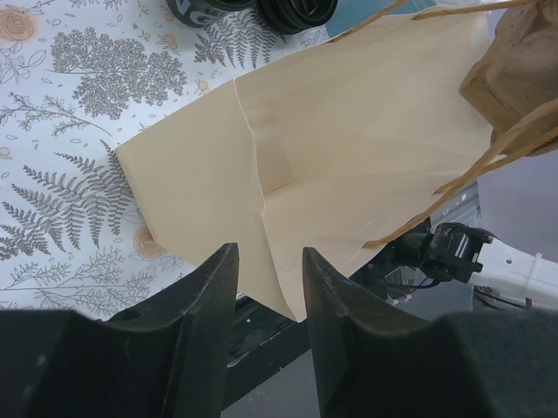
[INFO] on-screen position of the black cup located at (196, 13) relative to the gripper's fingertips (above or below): above
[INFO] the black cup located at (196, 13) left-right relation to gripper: left
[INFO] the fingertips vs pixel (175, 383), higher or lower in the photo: higher
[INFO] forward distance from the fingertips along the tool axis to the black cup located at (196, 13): 29.6 centimeters
